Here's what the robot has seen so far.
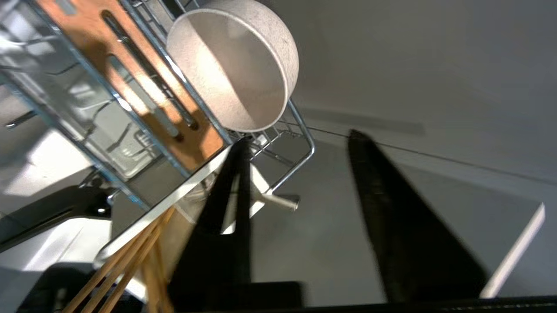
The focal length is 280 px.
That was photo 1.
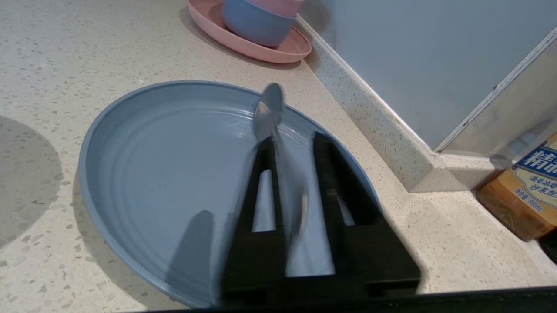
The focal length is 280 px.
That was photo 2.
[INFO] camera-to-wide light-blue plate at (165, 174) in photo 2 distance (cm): 19.0
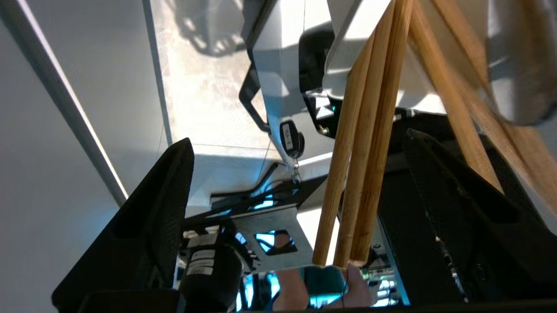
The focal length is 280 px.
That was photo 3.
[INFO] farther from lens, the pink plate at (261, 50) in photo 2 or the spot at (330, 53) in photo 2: spot at (330, 53) in photo 2
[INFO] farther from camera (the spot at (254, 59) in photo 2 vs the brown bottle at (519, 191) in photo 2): spot at (254, 59) in photo 2
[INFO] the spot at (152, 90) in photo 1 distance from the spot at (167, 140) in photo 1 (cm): 4.4
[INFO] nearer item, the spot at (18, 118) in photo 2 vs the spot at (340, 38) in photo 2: spot at (18, 118) in photo 2
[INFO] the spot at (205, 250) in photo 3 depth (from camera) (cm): 44.0
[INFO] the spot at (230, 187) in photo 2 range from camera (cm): 20.6
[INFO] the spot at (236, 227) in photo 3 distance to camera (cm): 45.9
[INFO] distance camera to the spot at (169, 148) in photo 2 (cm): 20.6
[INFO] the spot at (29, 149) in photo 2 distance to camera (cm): 16.9
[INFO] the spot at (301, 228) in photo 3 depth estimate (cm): 44.5
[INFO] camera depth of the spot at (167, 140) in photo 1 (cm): 24.8
